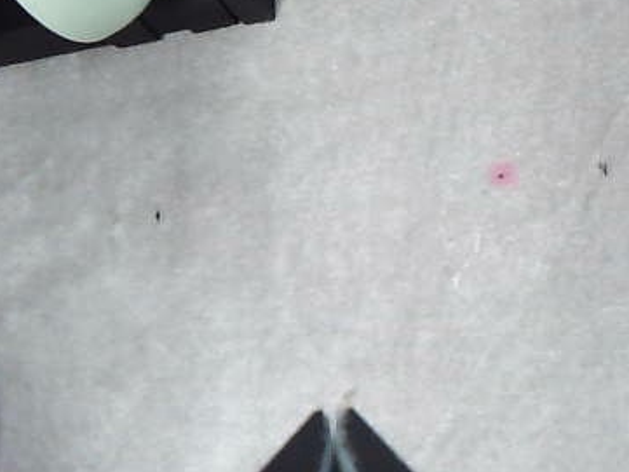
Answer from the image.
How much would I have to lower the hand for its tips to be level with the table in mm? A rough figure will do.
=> 175 mm
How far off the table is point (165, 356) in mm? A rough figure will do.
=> 0 mm
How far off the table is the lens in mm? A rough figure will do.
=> 301 mm
